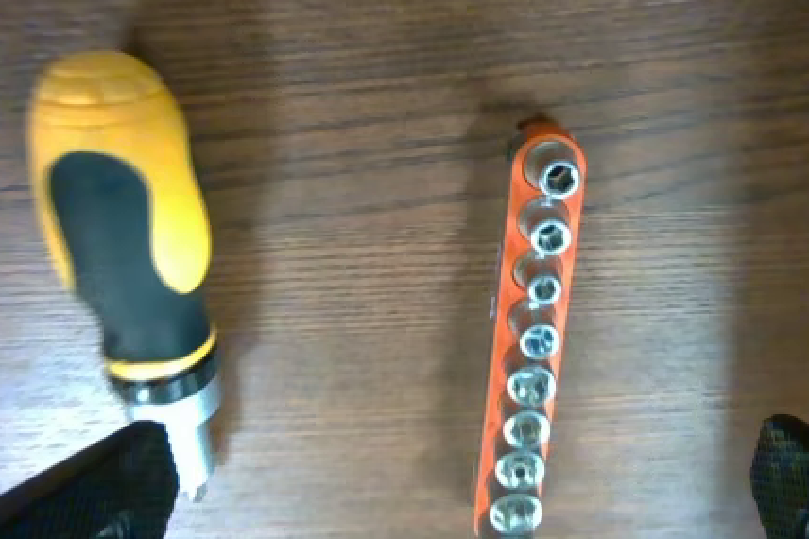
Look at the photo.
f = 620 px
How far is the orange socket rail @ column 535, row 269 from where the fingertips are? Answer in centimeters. 5.1 cm
